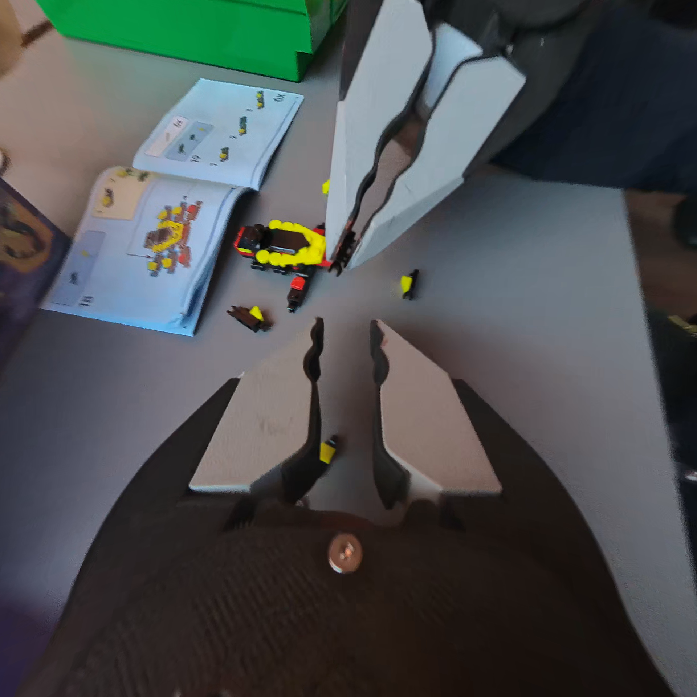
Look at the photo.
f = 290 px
Question: What's the camera depth reading for point (283, 396), in centimeters? Use a full sentence.
Answer: The camera is separated from point (283, 396) by 8.7 cm.

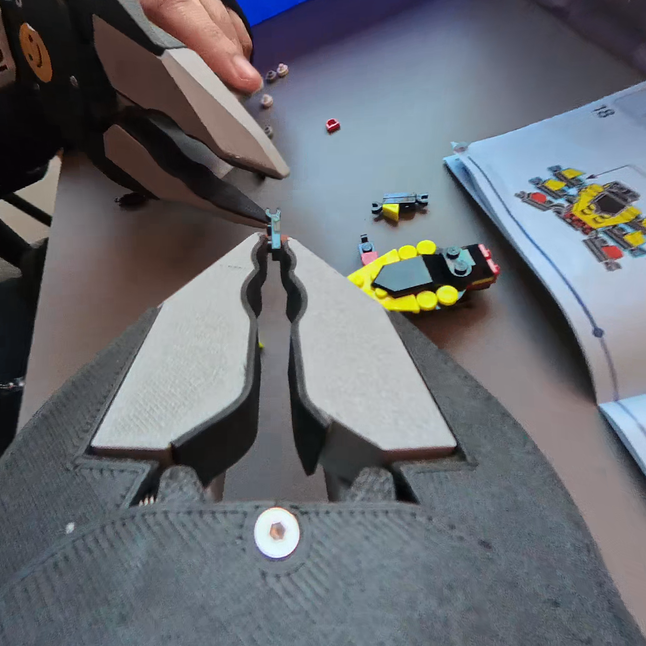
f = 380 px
Question: What's the camera depth reading for point (388, 185), in centimeters? Use a full sentence.
Answer: The camera is separated from point (388, 185) by 20.5 cm.

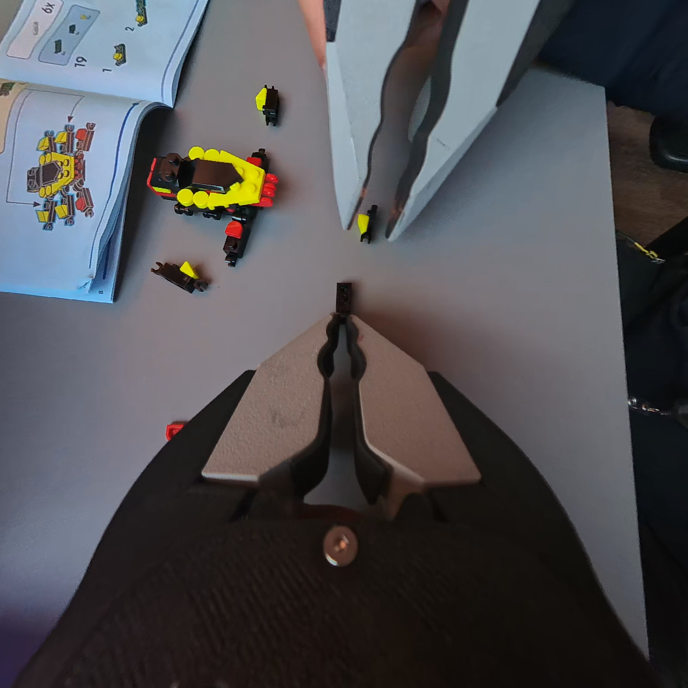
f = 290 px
Question: What's the camera depth reading for point (401, 403), in centimeters? Use a full sentence.
Answer: The camera is separated from point (401, 403) by 8.3 cm.

